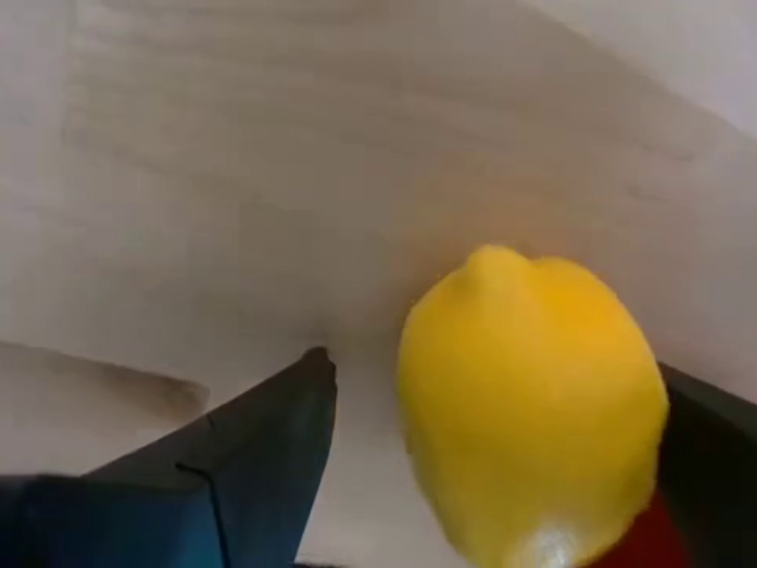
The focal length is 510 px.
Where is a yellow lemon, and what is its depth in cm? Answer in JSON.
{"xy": [532, 401], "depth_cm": 7.7}
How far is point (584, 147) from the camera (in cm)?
8.9
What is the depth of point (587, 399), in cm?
7.7
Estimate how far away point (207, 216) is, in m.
0.09
